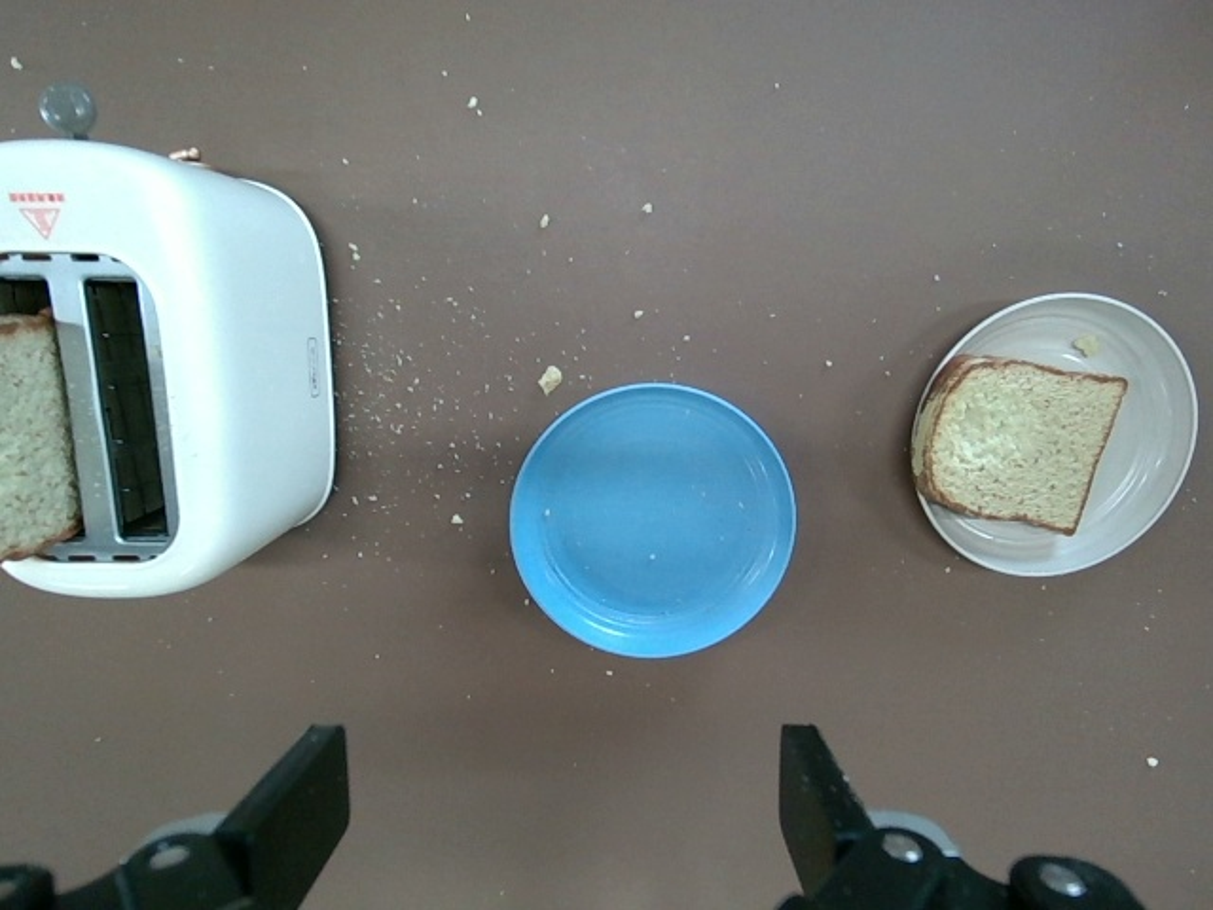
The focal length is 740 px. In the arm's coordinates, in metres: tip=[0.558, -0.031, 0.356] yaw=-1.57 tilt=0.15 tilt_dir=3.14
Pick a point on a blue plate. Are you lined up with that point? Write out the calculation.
Blue plate: pixel (654, 503)
Going straight down, the gripper lands at: (597, 432)
Offset right in the picture ≈ 0.039 m
Offset up in the picture ≈ -0.053 m
Picture right, in the arm's axes = (cos(yaw), sin(yaw)) = (cos(-1.57), sin(-1.57)) = (0.001, -1.000)
Picture up, in the arm's axes = (-sin(yaw), cos(yaw)) = (1.000, 0.001)
Move = offset right · picture right + offset up · picture up = 0.039 · (0.001, -1.000) + (-0.053) · (1.000, 0.001) = (-0.053, -0.039) m
Goal = tip + move = (0.558, -0.031) + (-0.053, -0.039) = (0.505, -0.070) m
Distance to move = √((-0.053)² + (-0.039)²) = 0.066 m
Lined up (within 0.02 m)? 0.066 ≥ 0.02, so no
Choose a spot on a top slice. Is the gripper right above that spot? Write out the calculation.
Top slice: pixel (1013, 435)
Going straight down, the gripper lands at: (597, 432)
Offset right in the picture ≈ 0.277 m
Offset up in the picture ≈ -0.003 m
Picture right, in the arm's axes = (cos(yaw), sin(yaw)) = (cos(-1.57), sin(-1.57)) = (0.001, -1.000)
Picture up, in the arm's axes = (-sin(yaw), cos(yaw)) = (1.000, 0.001)
Move = offset right · picture right + offset up · picture up = 0.277 · (0.001, -1.000) + (-0.003) · (1.000, 0.001) = (-0.003, -0.277) m
Goal = tip + move = (0.558, -0.031) + (-0.003, -0.277) = (0.555, -0.308) m
Distance to move = √((-0.003)² + (-0.277)²) = 0.277 m
Lined up (within 0.02 m)? 0.277 ≥ 0.02, so no
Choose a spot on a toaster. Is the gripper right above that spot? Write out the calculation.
Toaster: pixel (175, 270)
Going straight down, the gripper lands at: (597, 432)
Offset right in the picture ≈ -0.189 m
Offset up in the picture ≈ 0.111 m
Picture right, in the arm's axes = (cos(yaw), sin(yaw)) = (cos(-1.57), sin(-1.57)) = (0.001, -1.000)
Picture up, in the arm's axes = (-sin(yaw), cos(yaw)) = (1.000, 0.001)
Move = offset right · picture right + offset up · picture up = -0.189 · (0.001, -1.000) + 0.111 · (1.000, 0.001) = (0.111, 0.189) m
Goal = tip + move = (0.558, -0.031) + (0.111, 0.189) = (0.669, 0.158) m
Distance to move = √(0.111² + 0.189²) = 0.219 m
Lined up (within 0.02 m)? 0.219 ≥ 0.02, so no
